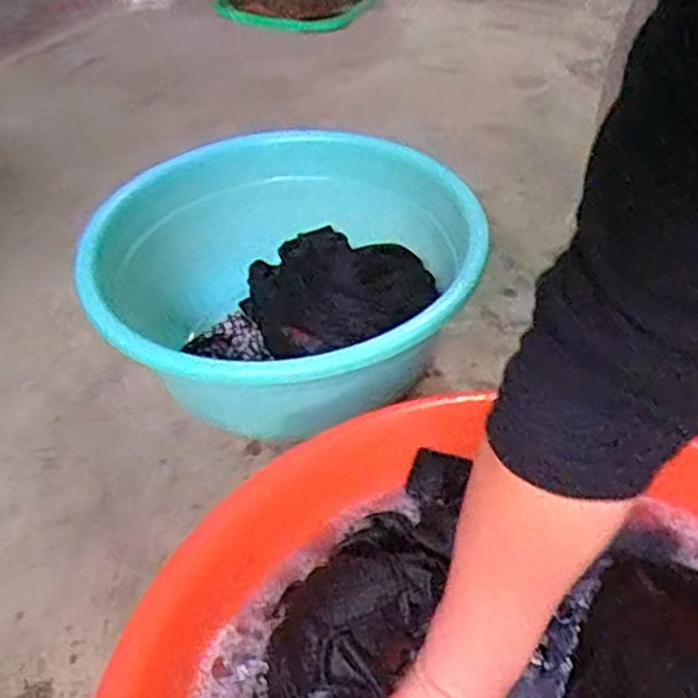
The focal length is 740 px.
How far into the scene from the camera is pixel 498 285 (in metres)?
0.856

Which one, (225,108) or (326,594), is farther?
(225,108)

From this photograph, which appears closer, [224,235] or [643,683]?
[643,683]

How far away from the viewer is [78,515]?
650 millimetres

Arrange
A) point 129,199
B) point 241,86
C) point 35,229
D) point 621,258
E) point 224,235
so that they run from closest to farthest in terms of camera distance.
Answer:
point 621,258
point 129,199
point 224,235
point 35,229
point 241,86

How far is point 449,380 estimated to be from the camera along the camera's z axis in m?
0.747

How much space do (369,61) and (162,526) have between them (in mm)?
931

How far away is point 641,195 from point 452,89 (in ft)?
3.007

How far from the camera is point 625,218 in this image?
0.297m

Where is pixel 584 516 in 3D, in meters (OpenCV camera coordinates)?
(0.111, 0.079, 0.348)

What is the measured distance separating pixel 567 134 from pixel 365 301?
2.011ft

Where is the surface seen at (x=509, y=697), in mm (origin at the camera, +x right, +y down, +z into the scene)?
(97, 210, 447)

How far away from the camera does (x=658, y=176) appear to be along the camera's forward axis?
11.35 inches

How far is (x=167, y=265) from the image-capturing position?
77.4cm

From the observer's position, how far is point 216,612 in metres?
0.471

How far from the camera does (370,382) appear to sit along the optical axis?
0.627m

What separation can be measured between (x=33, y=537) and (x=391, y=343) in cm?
35.0

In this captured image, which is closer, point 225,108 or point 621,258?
point 621,258

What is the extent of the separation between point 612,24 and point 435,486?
1.196 meters

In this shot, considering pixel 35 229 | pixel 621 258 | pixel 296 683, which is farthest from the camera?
pixel 35 229

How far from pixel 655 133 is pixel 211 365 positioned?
37.3cm

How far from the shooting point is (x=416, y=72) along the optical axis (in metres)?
1.119

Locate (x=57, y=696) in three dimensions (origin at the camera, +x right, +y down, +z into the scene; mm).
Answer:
(-212, 253, 540)
